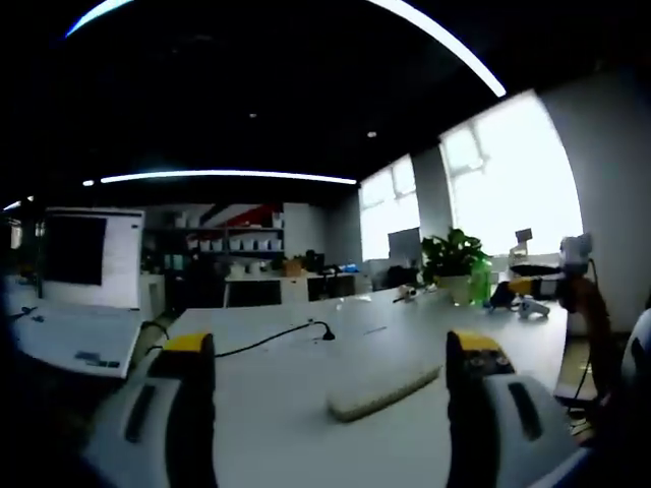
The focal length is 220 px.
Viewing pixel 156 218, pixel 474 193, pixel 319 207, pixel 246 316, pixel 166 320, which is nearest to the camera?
pixel 246 316

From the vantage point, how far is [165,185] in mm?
3881

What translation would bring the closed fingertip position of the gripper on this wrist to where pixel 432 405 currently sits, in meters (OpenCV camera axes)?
(0.163, 0.211, 0.107)

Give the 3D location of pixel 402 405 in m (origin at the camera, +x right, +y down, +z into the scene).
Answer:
(0.113, 0.264, 0.250)

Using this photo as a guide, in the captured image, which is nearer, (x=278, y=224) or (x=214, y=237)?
(x=214, y=237)

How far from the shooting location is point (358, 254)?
4710 millimetres

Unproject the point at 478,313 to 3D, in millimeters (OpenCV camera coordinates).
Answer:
(563, 281, 636)

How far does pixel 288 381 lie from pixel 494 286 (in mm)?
1395

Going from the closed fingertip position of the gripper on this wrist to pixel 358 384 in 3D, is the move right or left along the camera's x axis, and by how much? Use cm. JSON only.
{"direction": "right", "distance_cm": 5.3}

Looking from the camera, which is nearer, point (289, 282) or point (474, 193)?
point (474, 193)

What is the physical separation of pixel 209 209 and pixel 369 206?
3.836 metres

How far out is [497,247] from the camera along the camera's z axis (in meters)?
1.920

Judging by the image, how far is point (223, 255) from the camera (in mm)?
4511

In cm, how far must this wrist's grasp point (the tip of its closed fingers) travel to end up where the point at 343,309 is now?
88.7

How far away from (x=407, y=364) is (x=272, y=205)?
5.339 m

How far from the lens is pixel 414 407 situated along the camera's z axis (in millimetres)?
238

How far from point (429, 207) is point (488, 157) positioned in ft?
3.901

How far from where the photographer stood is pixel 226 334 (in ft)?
1.929

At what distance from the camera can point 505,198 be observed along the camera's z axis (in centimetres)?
179.8

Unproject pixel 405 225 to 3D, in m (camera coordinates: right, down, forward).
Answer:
(1.246, -0.258, 3.451)

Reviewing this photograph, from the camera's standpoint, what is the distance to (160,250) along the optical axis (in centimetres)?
333.7

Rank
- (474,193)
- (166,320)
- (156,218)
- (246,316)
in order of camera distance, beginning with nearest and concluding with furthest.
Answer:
(246,316) < (474,193) < (166,320) < (156,218)

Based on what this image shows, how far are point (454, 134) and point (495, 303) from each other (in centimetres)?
266.7

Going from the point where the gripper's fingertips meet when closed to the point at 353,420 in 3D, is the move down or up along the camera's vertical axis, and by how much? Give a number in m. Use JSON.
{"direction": "down", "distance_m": 0.216}

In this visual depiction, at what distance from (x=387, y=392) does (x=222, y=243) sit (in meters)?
5.074

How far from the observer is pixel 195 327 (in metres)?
0.613

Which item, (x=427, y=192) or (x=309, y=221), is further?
(x=309, y=221)
